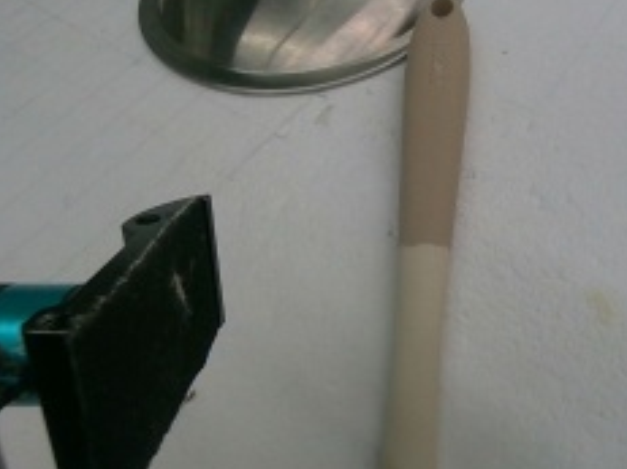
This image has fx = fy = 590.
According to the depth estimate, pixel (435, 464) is 14.4 cm from the camera.
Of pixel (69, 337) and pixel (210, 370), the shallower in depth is pixel (69, 337).
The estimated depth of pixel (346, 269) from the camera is 18.1 cm.
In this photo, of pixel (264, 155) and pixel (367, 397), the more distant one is pixel (264, 155).
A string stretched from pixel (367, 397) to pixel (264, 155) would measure 9.5 cm.
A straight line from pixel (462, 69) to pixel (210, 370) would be 13.3 cm long.
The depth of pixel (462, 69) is 20.8 cm.
